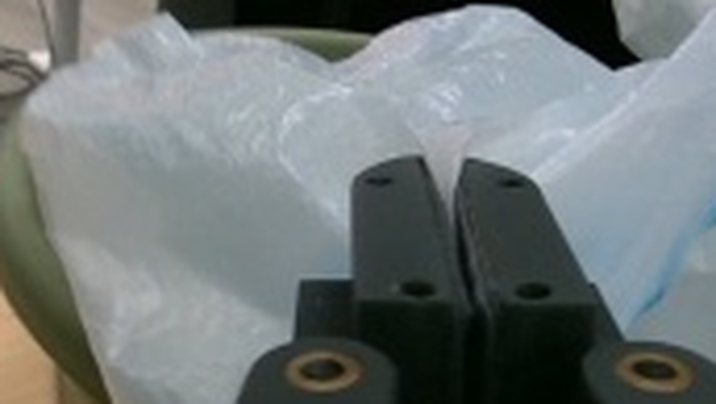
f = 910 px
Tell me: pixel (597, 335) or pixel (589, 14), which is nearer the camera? Pixel (597, 335)
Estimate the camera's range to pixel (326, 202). 14.1 cm
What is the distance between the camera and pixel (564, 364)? 8.4 cm
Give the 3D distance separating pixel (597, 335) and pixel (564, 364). 0.4 cm
